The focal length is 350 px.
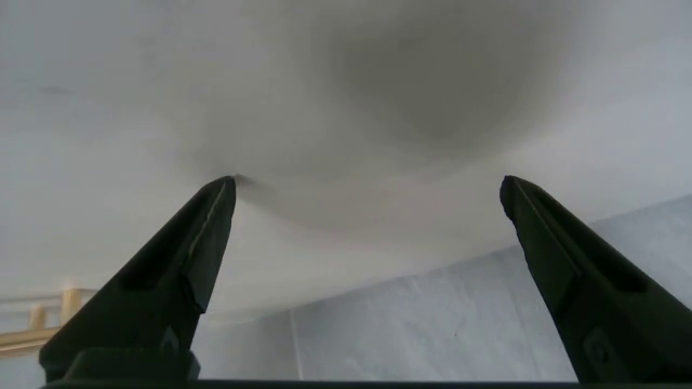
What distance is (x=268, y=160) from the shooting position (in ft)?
0.44

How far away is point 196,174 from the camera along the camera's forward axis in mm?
132

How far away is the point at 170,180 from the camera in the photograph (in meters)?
0.14

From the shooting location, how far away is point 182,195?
0.15 meters

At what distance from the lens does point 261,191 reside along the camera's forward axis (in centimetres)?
15.9
